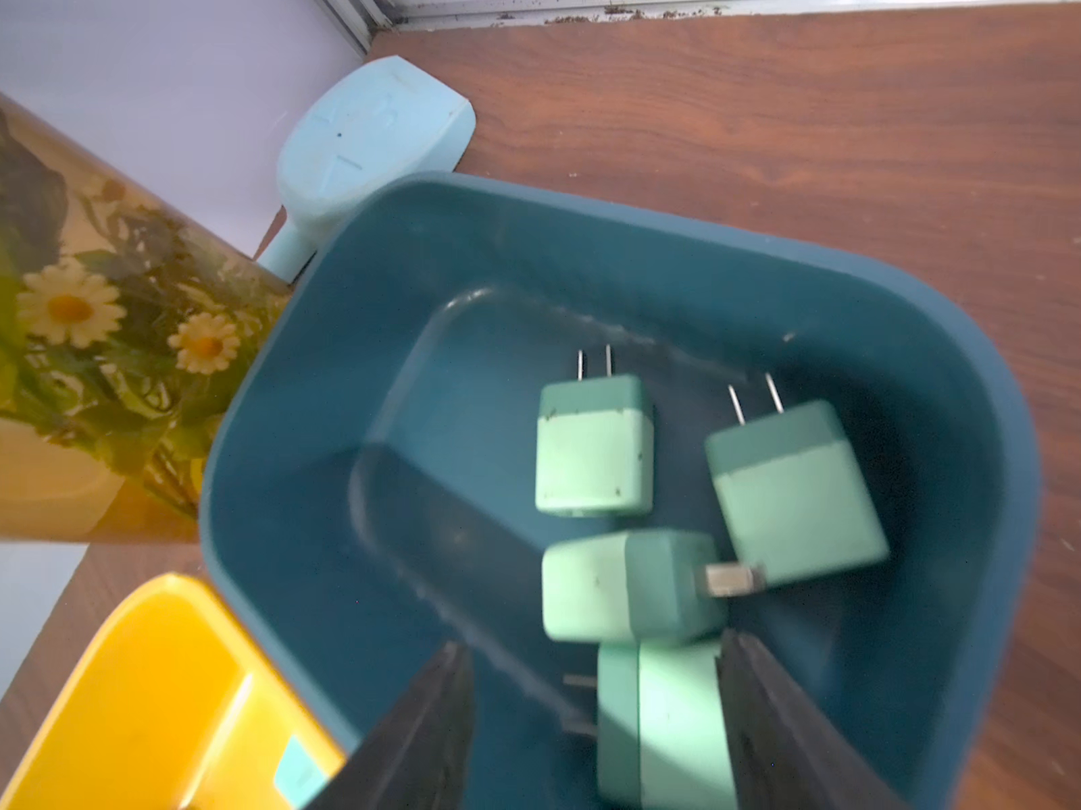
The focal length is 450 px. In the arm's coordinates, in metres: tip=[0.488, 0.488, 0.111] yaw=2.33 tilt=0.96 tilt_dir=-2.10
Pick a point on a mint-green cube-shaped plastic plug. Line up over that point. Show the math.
Mint-green cube-shaped plastic plug: pixel (630, 586)
Spot straight below the gripper: (646, 659)
Offset right in the picture ≈ 0.000 m
Offset up in the picture ≈ 0.018 m
Picture right, in the arm's axes = (cos(yaw), sin(yaw)) = (cos(2.33), sin(2.33)) = (-0.688, 0.725)
Picture up, in the arm's axes = (-sin(yaw), cos(yaw)) = (-0.725, -0.688)
Move = offset right · picture right + offset up · picture up = 0.000 · (-0.688, 0.725) + 0.018 · (-0.725, -0.688) = (-0.013, -0.012) m
New position = tip + move = (0.488, 0.488) + (-0.013, -0.012) = (0.475, 0.476) m
Length of the move = √((-0.013)² + (-0.012)²) = 0.018 m
Lined up to begin with (within 0.02 m)? 0.018 < 0.02, so yes
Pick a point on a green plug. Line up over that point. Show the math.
Green plug: pixel (593, 414)
Spot straight below the gripper: (646, 659)
Offset right in the picture ≈ -0.015 m
Offset up in the picture ≈ 0.078 m
Picture right, in the arm's axes = (cos(yaw), sin(yaw)) = (cos(2.33), sin(2.33)) = (-0.688, 0.725)
Picture up, in the arm's axes = (-sin(yaw), cos(yaw)) = (-0.725, -0.688)
Move = offset right · picture right + offset up · picture up = -0.015 · (-0.688, 0.725) + 0.078 · (-0.725, -0.688) = (-0.046, -0.065) m
New position = tip + move = (0.488, 0.488) + (-0.046, -0.065) = (0.442, 0.423) m
Length of the move = √((-0.046)² + (-0.065)²) = 0.080 m
Lined up to begin with (within 0.02 m)? 0.080 ≥ 0.02, so no
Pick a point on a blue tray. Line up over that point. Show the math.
Blue tray: pixel (378, 535)
Spot straight below the gripper: (646, 659)
Offset right in the picture ≈ -0.141 m
Offset up in the picture ≈ 0.047 m
Picture right, in the arm's axes = (cos(yaw), sin(yaw)) = (cos(2.33), sin(2.33)) = (-0.688, 0.725)
Picture up, in the arm's axes = (-sin(yaw), cos(yaw)) = (-0.725, -0.688)
Move = offset right · picture right + offset up · picture up = -0.141 · (-0.688, 0.725) + 0.047 · (-0.725, -0.688) = (0.063, -0.135) m
New position = tip + move = (0.488, 0.488) + (0.063, -0.135) = (0.551, 0.353) m
Length of the move = √(0.063² + (-0.135)²) = 0.149 m
Lined up to begin with (within 0.02 m)? 0.149 ≥ 0.02, so no
